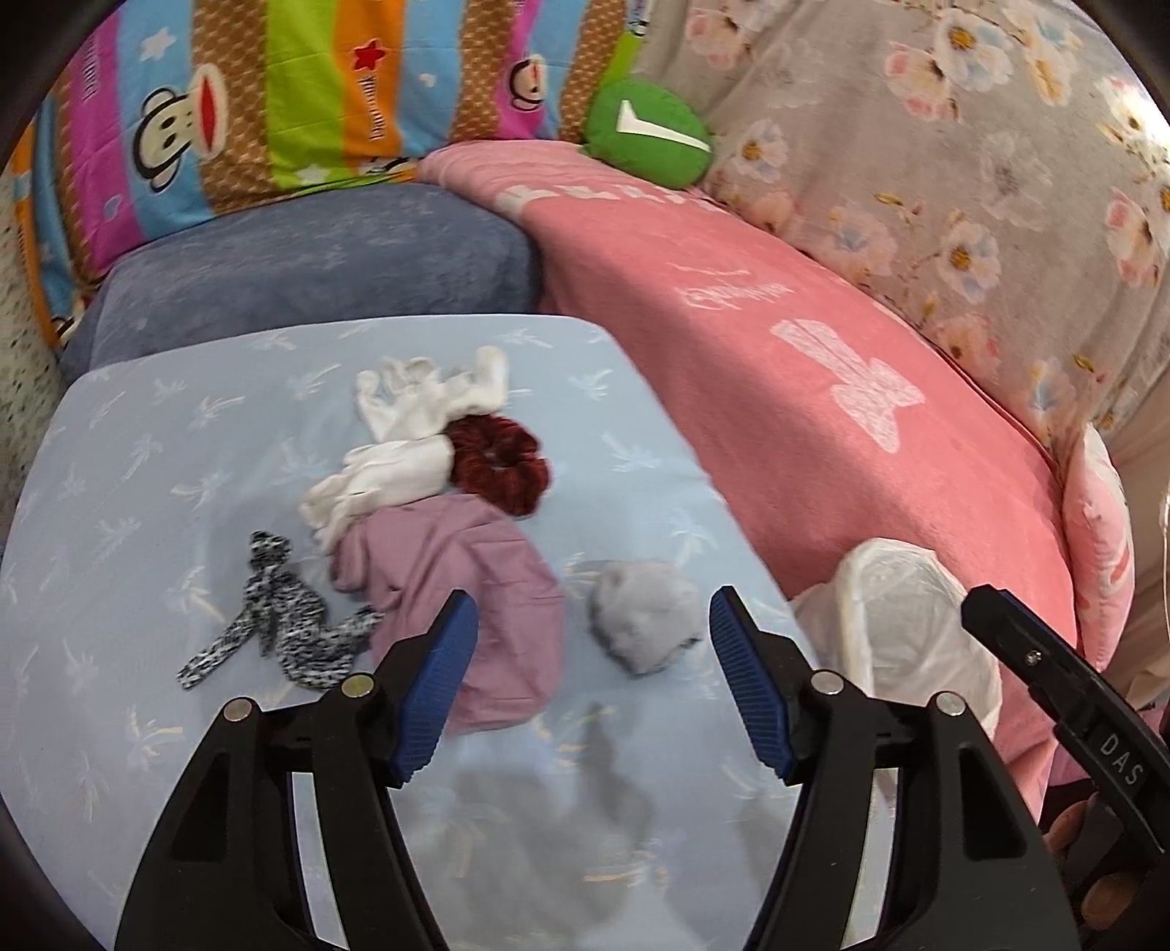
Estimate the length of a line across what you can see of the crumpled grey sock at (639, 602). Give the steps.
Physical span ~ 6.5 cm
Opposite edges: (609, 562), (679, 655)
Span in the image = sqrt((679 - 609)**2 + (655 - 562)**2) = 116 px
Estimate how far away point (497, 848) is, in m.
0.161
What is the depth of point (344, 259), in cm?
48.3
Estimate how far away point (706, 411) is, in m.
0.524
